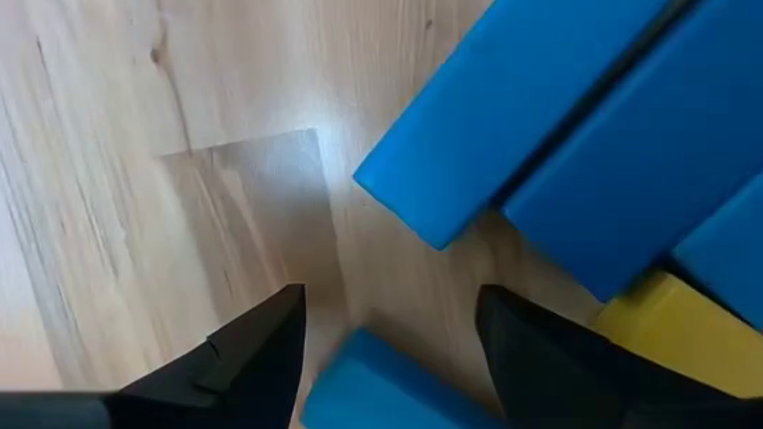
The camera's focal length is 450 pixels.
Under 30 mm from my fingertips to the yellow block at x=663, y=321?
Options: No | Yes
No
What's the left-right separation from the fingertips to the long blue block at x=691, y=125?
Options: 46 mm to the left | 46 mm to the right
46 mm to the right
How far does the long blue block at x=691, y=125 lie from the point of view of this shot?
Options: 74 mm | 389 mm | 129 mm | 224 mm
74 mm
